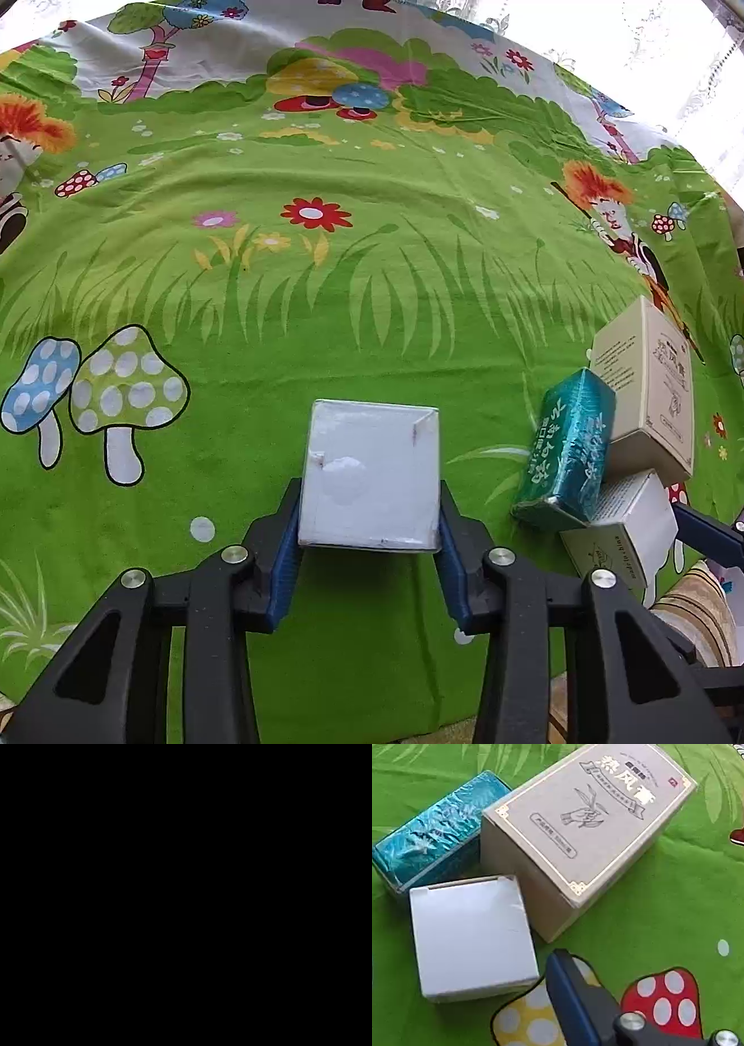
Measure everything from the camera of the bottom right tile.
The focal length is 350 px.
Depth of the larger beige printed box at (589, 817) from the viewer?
13.2 centimeters
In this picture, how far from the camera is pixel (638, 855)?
15.1 centimeters
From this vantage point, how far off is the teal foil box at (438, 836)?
13.5 centimeters
